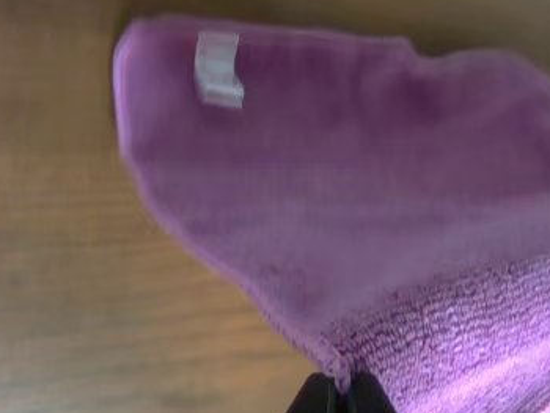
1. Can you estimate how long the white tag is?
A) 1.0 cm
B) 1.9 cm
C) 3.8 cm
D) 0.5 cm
C)
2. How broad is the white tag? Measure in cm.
2.0 cm.
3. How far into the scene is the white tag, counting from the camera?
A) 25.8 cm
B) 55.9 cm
A)
